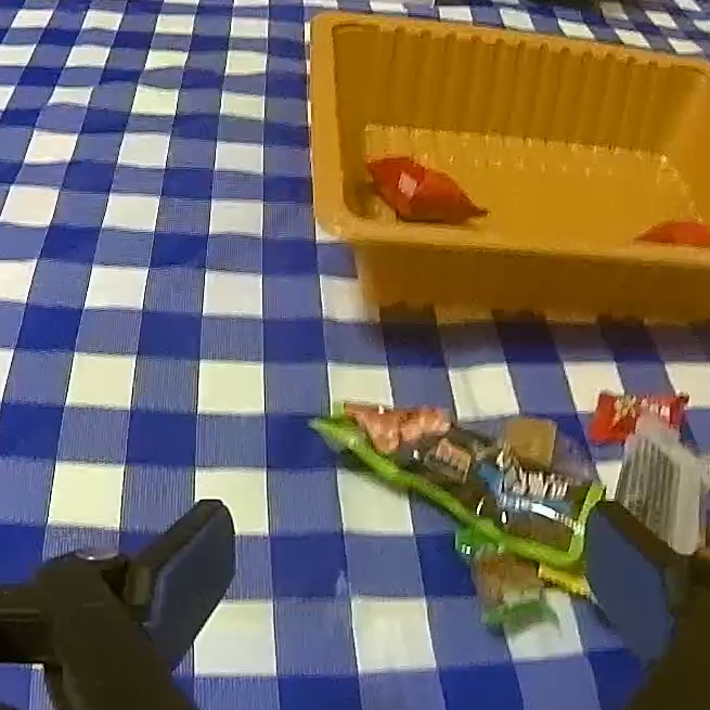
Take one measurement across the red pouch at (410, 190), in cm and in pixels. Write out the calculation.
Actual size ~ 6.0 cm
Edges: (368, 171), (472, 218)
Size in the image = sqrt((472 - 368)**2 + (218 - 171)**2) = 114 px
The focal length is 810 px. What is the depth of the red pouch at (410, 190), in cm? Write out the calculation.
Depth = focal length * actual size / size in the image = 810 * 6.0 / 114 = 42.6 cm
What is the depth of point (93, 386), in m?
0.313
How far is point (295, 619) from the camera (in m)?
0.262
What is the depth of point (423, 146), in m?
0.481
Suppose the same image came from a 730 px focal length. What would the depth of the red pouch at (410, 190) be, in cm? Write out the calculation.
Depth = focal length * actual size / size in the image = 730 * 6.0 / 114 = 38.4 cm
